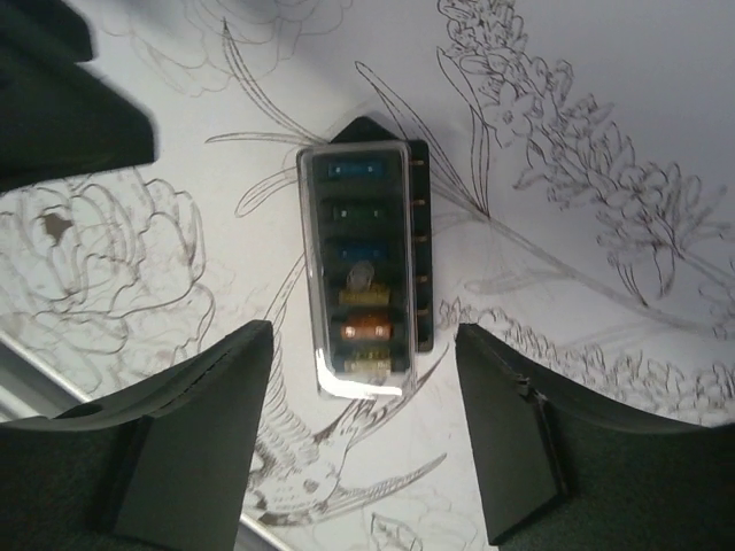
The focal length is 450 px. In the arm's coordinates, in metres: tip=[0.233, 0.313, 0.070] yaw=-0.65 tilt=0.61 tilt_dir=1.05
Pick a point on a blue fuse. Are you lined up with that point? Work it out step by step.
Blue fuse: pixel (340, 169)
Spot straight below the gripper: (362, 307)
Gap right in the image ≈ -0.008 m
Gap up in the image ≈ 0.052 m
Image right, in the arm's axes = (cos(yaw), sin(yaw)) = (cos(-0.65), sin(-0.65)) = (0.796, -0.605)
Image up, in the arm's axes = (-sin(yaw), cos(yaw)) = (0.605, 0.796)
Move = gap right × image right + gap up × image up = -0.008 × (0.796, -0.605) + 0.052 × (0.605, 0.796) = (0.025, 0.046) m
Target = tip + move = (0.233, 0.313) + (0.025, 0.046) = (0.258, 0.359) m
Length of the move = √(0.025² + 0.046²) = 0.052 m
Lined up (within 0.02 m)? 0.052 ≥ 0.02, so no
